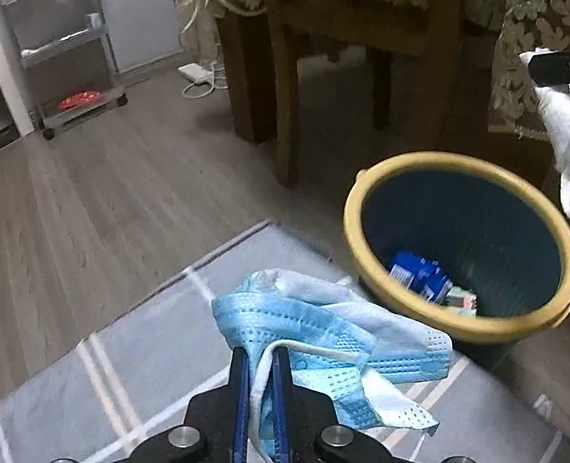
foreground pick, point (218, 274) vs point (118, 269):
point (218, 274)
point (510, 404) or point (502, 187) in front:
point (510, 404)
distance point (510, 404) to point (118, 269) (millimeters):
693
